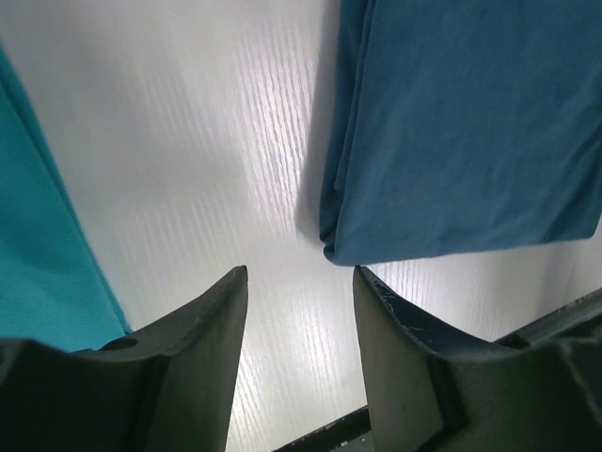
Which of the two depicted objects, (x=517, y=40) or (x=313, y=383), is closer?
(x=517, y=40)

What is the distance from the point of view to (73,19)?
13.5 centimetres

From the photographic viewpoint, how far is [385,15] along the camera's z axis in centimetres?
16.4

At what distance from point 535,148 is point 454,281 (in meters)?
0.115

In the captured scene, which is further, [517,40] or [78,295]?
[517,40]

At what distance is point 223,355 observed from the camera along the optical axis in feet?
0.329

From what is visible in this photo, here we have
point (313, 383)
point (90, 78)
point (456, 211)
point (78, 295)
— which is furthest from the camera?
point (313, 383)

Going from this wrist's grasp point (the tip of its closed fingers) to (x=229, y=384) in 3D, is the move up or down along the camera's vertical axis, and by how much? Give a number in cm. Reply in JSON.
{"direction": "down", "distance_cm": 2.9}

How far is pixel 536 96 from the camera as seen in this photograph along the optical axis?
225mm

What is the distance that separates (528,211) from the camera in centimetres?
25.6

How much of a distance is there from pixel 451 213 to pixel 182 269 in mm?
165

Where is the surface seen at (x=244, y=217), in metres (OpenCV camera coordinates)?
(-0.032, -0.006, 0.198)

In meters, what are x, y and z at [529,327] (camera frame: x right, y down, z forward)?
(0.239, 0.104, 0.387)

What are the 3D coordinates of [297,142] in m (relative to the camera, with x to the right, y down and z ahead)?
(-0.003, -0.045, 0.192)

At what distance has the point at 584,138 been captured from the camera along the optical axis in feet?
0.835

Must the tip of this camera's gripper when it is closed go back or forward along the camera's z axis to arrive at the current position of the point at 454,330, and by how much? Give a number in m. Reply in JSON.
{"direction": "back", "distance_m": 0.066}

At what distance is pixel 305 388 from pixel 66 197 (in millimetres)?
212

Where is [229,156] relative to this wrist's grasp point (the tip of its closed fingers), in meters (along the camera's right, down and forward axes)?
(-0.035, -0.053, 0.031)

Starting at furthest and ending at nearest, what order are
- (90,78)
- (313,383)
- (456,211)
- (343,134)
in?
(313,383) → (456,211) → (343,134) → (90,78)

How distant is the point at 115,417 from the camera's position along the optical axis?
0.167 feet

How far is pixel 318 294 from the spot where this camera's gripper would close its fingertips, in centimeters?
9.8

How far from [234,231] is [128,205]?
5.4cm

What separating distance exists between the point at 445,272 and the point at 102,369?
0.914ft

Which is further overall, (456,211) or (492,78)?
(456,211)

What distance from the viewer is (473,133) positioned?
21.6cm

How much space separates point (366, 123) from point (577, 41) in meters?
0.150

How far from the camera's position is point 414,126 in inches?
7.68
